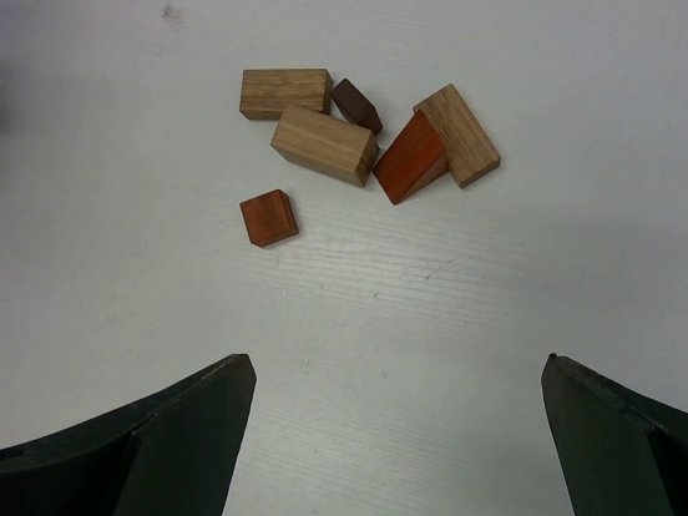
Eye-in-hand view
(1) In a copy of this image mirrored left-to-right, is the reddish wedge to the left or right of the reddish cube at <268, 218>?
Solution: left
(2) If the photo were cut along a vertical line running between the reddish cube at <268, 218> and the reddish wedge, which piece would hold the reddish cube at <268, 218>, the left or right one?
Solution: left
